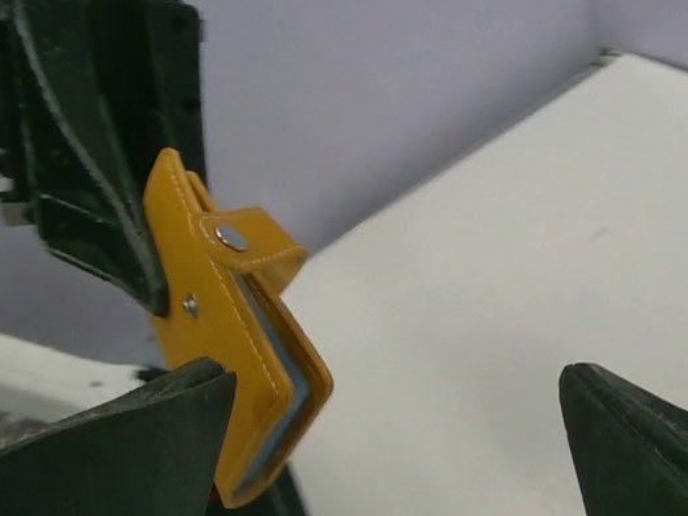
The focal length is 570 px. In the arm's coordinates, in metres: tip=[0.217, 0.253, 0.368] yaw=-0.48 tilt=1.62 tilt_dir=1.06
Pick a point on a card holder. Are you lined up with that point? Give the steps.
Card holder: pixel (232, 256)
Spot straight below the gripper: below the picture
Gap right in the picture ≈ -0.042 m
Gap up in the picture ≈ 0.037 m
Picture right, in the arm's axes = (cos(yaw), sin(yaw)) = (cos(-0.48), sin(-0.48)) = (0.887, -0.462)
Picture up, in the arm's axes = (-sin(yaw), cos(yaw)) = (0.462, 0.887)
Move = gap right * picture right + gap up * picture up = -0.042 * (0.887, -0.462) + 0.037 * (0.462, 0.887) = (-0.020, 0.052) m
Target = tip + move = (0.217, 0.253) + (-0.020, 0.052) = (0.197, 0.305) m
Length of the move = sqrt((-0.020)^2 + 0.052^2) = 0.056 m
Lined up (within 0.02 m)? 0.056 >= 0.02, so no
